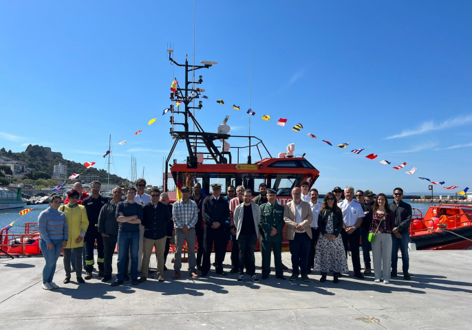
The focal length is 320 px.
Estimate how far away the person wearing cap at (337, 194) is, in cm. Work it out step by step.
Edge pixels: (334, 187), (342, 201)
Physical span: about 32.6 cm
Span in pixels = sqrt((342 - 334)^2 + (201 - 187)^2) = 16 px
Depth = focal length * physical span / span in pixels = 320 * 32.6 / 16 = 652.0 cm
